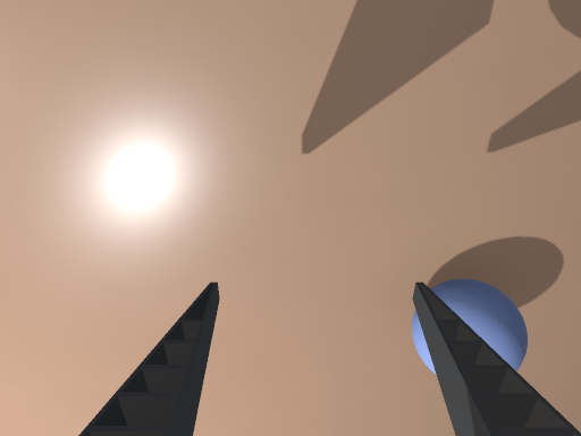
The estimated depth of the ball at (x=481, y=317) from the camera is 22.5 cm.
The distance between the lens and the spot at pixel (x=169, y=50) is 19.6 cm.
Of the two, the spot at pixel (x=38, y=70) and the spot at pixel (x=404, y=336), the one nearest the camera is the spot at pixel (x=38, y=70).
Measured from the camera, the spot at pixel (x=463, y=101) is 21.0 cm away.
A straight line from the spot at pixel (x=542, y=330) to the ball at (x=481, y=317) would be 11.6 cm long.
